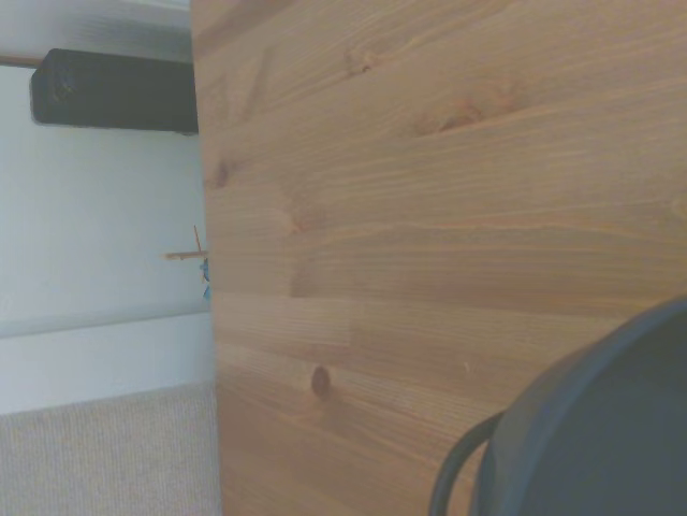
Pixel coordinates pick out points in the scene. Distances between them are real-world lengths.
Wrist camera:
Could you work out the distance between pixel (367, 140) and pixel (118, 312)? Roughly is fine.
189 centimetres

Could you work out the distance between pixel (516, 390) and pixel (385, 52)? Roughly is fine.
20 centimetres

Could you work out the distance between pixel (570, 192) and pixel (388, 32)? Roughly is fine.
15 centimetres

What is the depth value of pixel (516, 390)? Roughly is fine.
31 centimetres

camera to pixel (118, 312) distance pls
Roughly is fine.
213 centimetres

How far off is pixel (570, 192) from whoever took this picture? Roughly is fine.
28 centimetres

